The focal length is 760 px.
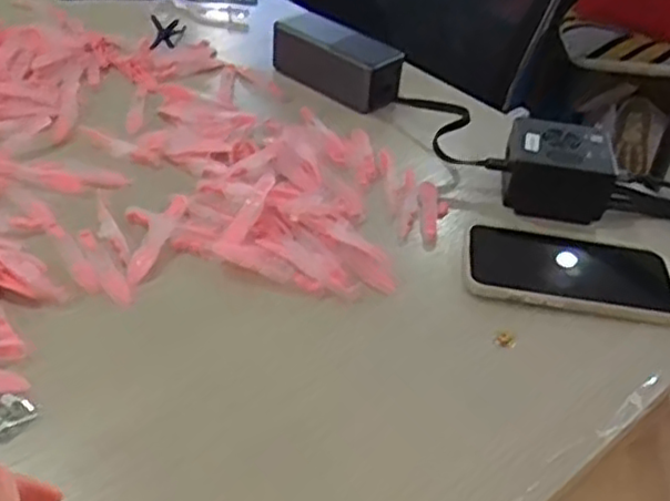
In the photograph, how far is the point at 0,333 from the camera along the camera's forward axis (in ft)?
1.462

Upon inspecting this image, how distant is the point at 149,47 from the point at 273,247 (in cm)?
32.1

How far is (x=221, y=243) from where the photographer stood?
0.507m

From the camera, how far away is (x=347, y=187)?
57.8 cm

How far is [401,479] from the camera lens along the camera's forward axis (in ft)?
1.388

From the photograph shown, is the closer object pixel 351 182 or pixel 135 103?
pixel 351 182

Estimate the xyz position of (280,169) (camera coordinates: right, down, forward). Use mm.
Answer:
(-43, -63, 587)

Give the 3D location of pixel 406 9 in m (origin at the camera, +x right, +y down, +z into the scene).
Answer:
(0.162, -0.546, 1.709)

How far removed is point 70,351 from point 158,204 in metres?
0.132

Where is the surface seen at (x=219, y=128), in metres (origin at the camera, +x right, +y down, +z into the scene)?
(-0.094, -0.100, 0.617)

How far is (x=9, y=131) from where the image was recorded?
1.993ft

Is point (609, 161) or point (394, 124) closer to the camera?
point (609, 161)

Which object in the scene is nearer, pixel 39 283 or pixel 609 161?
pixel 39 283

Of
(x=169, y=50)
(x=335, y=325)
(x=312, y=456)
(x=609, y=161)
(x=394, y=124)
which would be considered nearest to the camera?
(x=312, y=456)

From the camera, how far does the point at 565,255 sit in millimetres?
548

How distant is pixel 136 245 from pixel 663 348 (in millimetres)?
352

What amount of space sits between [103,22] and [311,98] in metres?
0.296

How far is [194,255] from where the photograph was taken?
50.7 cm

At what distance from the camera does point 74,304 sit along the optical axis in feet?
1.553

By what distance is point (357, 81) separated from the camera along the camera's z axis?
2.162ft

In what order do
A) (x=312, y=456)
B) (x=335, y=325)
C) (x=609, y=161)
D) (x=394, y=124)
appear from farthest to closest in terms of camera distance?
(x=394, y=124) > (x=609, y=161) > (x=335, y=325) > (x=312, y=456)

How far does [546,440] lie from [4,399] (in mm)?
301

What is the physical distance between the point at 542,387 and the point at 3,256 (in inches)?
13.50
